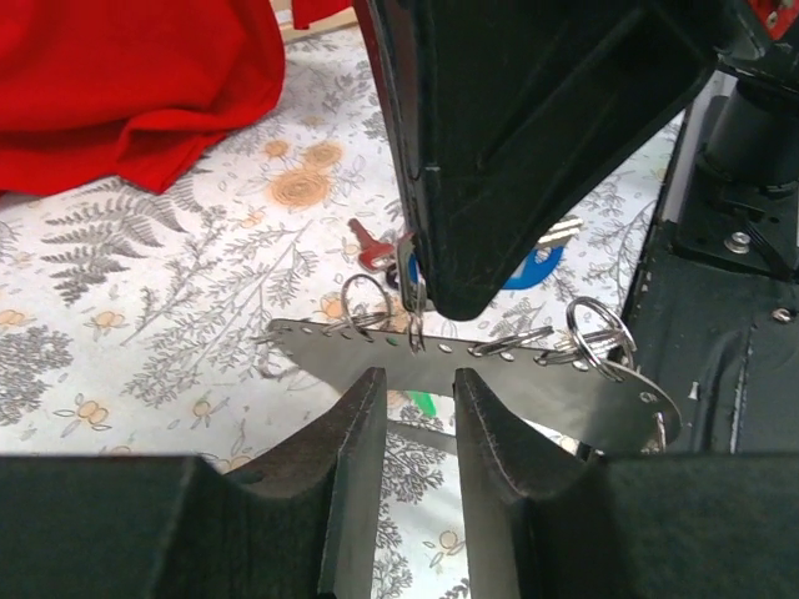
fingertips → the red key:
20.4 centimetres
